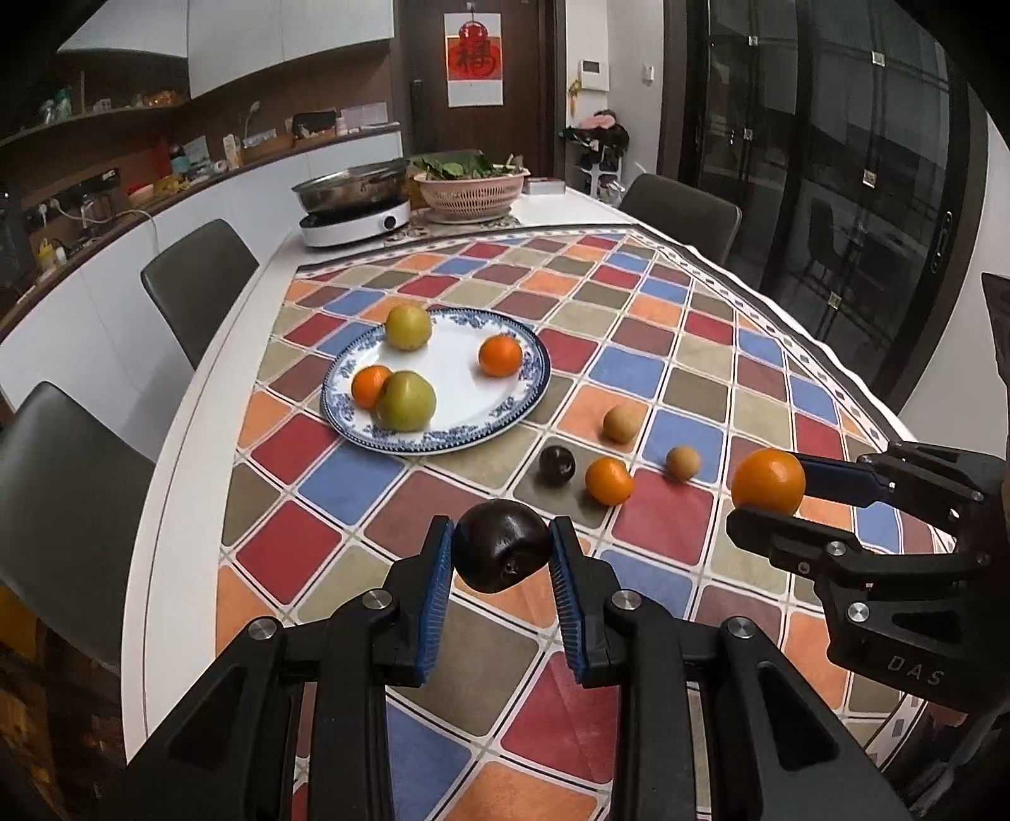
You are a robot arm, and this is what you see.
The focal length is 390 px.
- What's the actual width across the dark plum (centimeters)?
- 2.9 centimeters.
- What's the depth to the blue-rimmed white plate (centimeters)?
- 33.1 centimeters.
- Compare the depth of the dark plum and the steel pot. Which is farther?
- The steel pot.
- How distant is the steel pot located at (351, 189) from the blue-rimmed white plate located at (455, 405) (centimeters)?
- 56.0 centimeters.
